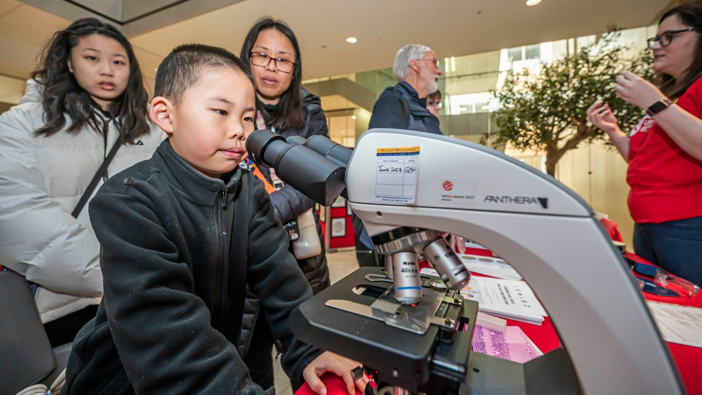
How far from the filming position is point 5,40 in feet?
6.79

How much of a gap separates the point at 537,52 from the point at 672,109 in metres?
2.79

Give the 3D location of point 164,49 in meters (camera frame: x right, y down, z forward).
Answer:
(-2.02, -1.61, 3.01)

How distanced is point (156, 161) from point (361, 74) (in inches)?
193

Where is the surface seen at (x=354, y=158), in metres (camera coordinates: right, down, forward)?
(0.00, -0.05, 0.34)

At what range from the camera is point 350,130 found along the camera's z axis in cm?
534

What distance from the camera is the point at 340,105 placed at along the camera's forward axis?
529cm

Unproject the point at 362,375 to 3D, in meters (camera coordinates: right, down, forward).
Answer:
(0.02, 0.28, 0.43)

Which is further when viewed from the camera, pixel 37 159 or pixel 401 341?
pixel 37 159

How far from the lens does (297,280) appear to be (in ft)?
2.03

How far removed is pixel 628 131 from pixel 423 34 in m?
1.76

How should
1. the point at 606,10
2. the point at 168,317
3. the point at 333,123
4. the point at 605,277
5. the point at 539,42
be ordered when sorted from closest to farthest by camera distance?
1. the point at 605,277
2. the point at 168,317
3. the point at 606,10
4. the point at 539,42
5. the point at 333,123

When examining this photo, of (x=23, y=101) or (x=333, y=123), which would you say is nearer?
(x=23, y=101)

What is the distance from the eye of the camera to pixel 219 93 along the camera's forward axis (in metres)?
0.50

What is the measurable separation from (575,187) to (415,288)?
3787 millimetres

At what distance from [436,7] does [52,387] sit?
2.85m

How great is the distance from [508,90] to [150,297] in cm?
248

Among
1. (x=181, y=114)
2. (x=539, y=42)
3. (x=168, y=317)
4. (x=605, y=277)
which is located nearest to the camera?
(x=605, y=277)

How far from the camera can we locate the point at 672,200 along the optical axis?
947mm

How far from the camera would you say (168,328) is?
40cm

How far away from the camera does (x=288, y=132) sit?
41.2 inches

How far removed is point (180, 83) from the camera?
1.69ft

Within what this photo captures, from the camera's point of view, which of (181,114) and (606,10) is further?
(606,10)
